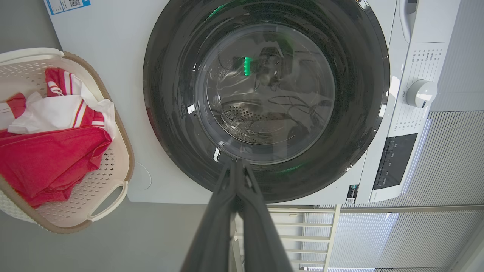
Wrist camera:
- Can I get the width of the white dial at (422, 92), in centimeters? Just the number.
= 4
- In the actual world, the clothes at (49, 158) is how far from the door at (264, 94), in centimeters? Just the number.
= 41
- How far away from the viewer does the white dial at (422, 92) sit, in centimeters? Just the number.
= 31
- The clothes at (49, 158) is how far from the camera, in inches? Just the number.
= 12
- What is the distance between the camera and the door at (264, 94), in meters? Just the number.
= 0.39
